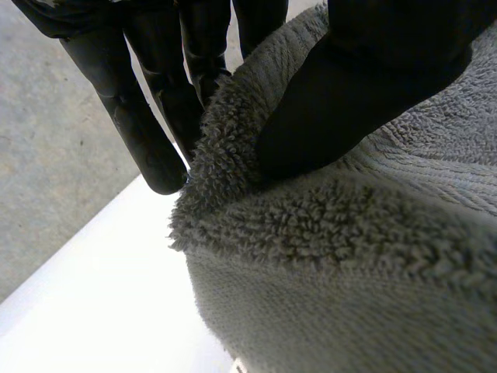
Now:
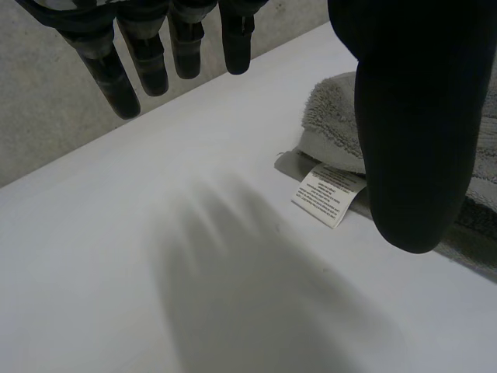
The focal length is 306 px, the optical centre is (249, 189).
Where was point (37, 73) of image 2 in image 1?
[14, 157]
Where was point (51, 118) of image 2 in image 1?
[42, 203]
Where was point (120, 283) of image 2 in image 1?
out of view
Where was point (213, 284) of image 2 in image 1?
out of view
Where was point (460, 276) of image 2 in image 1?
out of view
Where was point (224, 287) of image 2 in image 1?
out of view
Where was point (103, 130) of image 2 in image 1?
[105, 200]
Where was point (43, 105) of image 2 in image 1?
[30, 191]
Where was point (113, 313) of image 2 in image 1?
out of view
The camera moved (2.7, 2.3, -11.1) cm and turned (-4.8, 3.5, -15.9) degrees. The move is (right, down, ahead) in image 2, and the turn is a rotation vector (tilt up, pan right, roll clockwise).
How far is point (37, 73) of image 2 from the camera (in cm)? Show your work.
In image 1: (14, 157)
Lens distortion: small
Corrected for the turn = (14, 157) rotated by (4.8, -3.5, 15.9) degrees = (0, 58)
Disparity in x = 0 − 37 = -37 px
Pixels from centre = 0 − 249 = -249 px
Depth = (focal length × move right − pixels from centre × move ahead) / disparity = (306 × 2.7 − (-249) × (-11.1)) / (-37) = (826.2 − 2763.9) / (-37) = -1937.7 / (-37) = 52.4 cm
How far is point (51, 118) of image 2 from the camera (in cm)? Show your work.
In image 1: (42, 203)
Lens distortion: small
Corrected for the turn = (42, 203) rotated by (4.8, -3.5, 15.9) degrees = (20, 115)
Disparity in x = 20 − 51 = -31 px
Pixels from centre = 20 − 249 = -229 px
Depth = (focal length × move right − pixels from centre × move ahead) / disparity = (306 × 2.7 − (-229) × (-11.1)) / (-31) = (826.2 − 2541.9) / (-31) = -1715.7 / (-31) = 55.3 cm
